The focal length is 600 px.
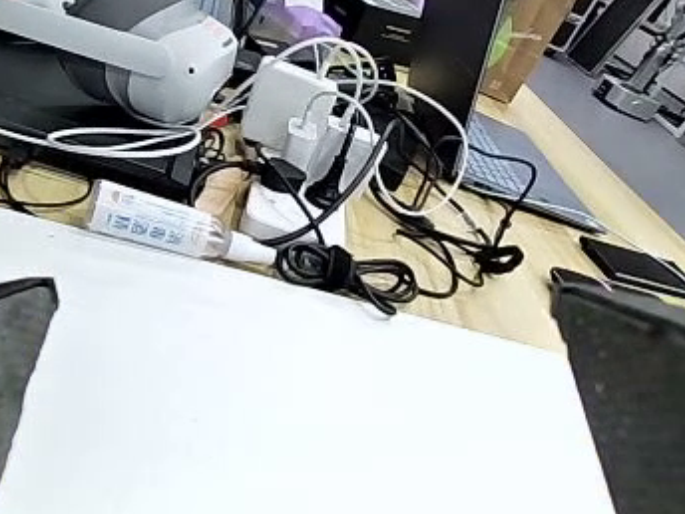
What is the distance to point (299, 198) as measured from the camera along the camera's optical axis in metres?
0.49

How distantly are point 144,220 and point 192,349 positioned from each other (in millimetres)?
105

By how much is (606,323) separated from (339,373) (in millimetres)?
329

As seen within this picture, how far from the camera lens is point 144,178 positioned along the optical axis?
1.533 ft

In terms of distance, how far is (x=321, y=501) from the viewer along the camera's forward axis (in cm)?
31.3

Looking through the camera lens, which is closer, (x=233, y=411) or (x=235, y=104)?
(x=233, y=411)

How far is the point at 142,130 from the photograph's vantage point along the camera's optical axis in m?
0.49

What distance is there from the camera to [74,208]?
0.43 metres

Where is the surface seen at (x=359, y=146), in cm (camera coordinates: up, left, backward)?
(9.8, -1.4, -53.9)

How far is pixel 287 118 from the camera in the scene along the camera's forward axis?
56.2 centimetres

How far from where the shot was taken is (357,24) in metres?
1.12

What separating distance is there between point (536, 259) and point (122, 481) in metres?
0.56

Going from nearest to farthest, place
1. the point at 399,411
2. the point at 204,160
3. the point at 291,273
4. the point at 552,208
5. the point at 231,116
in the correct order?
the point at 399,411 → the point at 291,273 → the point at 204,160 → the point at 231,116 → the point at 552,208

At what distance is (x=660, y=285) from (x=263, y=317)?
0.57 m

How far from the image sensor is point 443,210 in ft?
2.36

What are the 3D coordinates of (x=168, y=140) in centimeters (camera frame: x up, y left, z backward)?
(9.7, 14.6, -49.9)

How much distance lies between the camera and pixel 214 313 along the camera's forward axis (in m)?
0.40

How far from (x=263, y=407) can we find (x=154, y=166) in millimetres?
229

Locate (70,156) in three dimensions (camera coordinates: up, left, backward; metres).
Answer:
(0.077, 0.208, -0.453)

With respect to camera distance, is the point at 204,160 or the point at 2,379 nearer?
the point at 2,379

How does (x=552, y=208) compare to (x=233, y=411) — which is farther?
(x=552, y=208)

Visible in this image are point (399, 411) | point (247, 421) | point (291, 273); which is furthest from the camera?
point (291, 273)

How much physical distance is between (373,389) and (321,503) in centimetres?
10.5
